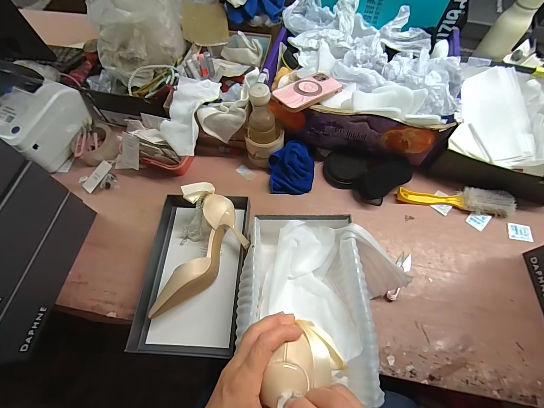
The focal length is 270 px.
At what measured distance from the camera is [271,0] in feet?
2.282

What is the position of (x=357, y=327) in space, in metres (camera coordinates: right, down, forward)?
(0.135, 0.195, 0.429)

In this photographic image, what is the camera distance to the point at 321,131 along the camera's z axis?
61.6 cm

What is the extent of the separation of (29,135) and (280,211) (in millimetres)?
567

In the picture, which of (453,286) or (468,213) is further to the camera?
(468,213)

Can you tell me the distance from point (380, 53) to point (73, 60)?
34.60 inches

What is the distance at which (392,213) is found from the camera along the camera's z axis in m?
0.594

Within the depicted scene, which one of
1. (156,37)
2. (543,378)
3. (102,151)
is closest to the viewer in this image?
(543,378)

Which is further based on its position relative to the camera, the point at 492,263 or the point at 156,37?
the point at 156,37

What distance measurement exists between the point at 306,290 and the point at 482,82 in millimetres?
661

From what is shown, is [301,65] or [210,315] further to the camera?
[301,65]

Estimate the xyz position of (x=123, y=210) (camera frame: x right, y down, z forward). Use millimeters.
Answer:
(-343, 16, 631)

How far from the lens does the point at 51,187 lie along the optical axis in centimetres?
49.8

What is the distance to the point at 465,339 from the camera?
0.479 m

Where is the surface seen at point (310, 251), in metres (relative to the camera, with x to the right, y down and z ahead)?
(0.070, 0.087, 0.501)

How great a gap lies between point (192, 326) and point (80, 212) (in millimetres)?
330

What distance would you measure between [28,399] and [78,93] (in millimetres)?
1177

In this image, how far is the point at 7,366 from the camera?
1019mm

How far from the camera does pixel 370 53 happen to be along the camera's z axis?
22.26 inches

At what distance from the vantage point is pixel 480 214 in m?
0.579

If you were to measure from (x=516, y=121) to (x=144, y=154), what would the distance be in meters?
0.838

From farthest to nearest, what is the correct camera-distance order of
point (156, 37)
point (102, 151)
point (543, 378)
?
point (102, 151), point (156, 37), point (543, 378)

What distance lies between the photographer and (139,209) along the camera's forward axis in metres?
0.632
